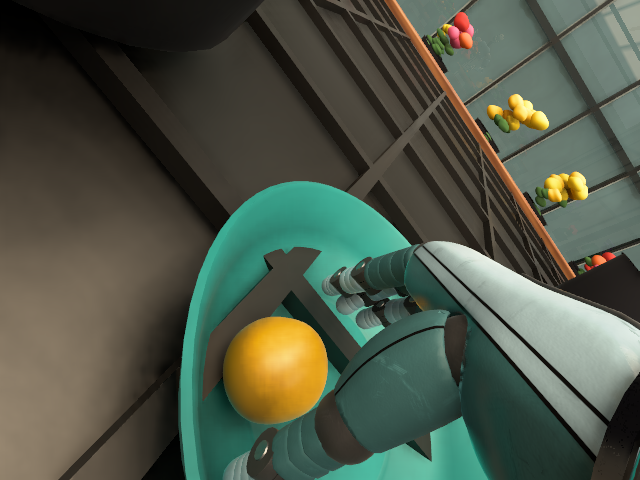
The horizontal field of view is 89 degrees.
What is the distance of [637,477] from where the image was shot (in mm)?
36

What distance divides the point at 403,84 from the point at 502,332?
37.74 inches

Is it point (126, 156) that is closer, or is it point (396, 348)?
point (396, 348)

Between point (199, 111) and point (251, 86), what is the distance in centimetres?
8.7

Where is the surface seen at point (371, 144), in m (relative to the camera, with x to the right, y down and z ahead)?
(0.074, -0.137, 0.467)

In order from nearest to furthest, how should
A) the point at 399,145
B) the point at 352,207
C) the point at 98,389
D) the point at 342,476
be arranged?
the point at 98,389 < the point at 342,476 < the point at 352,207 < the point at 399,145

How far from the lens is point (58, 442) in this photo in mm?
106

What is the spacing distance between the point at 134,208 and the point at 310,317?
0.109 metres

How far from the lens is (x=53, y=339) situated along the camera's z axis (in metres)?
0.117

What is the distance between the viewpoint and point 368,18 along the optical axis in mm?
849

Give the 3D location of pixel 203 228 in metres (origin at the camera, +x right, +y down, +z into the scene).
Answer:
(-0.067, -0.007, 0.187)

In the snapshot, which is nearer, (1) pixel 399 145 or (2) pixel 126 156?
(2) pixel 126 156

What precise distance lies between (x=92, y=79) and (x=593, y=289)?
41.33 inches

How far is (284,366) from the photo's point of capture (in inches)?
4.86

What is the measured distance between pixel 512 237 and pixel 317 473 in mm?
1055

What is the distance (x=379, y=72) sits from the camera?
73.6 cm

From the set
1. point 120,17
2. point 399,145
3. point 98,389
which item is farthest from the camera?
point 399,145

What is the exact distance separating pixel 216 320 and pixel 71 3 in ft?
0.475

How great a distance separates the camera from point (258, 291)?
0.168 meters

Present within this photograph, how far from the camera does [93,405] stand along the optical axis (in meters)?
0.116

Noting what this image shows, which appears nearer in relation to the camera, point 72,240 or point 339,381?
point 339,381

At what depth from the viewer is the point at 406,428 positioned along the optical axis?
75 millimetres

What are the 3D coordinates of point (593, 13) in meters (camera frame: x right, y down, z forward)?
(2.536, -2.100, 3.028)
